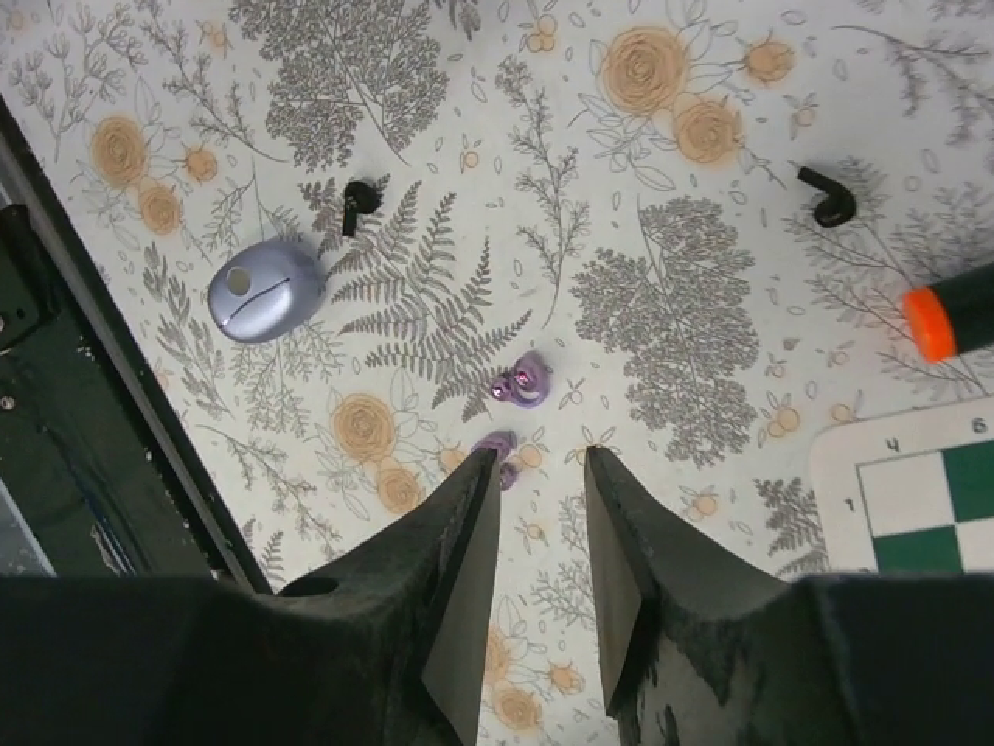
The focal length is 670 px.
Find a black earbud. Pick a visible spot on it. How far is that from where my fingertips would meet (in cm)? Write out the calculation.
Where the fingertips would meet: at (541, 463), depth ~ 14.9 cm
Black earbud: at (833, 210), depth ~ 29.6 cm
Forward = object depth - fingertip depth = 29.6 - 14.9 = 14.7 cm
Right of the fingertips ~ 12.8 cm
Down from the fingertips ~ -9.4 cm
Total distance = sqrt(forward**2 + right**2 + down**2) = sqrt(14.7**2 + 12.8**2 + (-9.4)**2) = 21.6 cm
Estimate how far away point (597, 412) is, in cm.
34.9
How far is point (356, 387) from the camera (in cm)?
37.9
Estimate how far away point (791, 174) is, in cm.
30.6
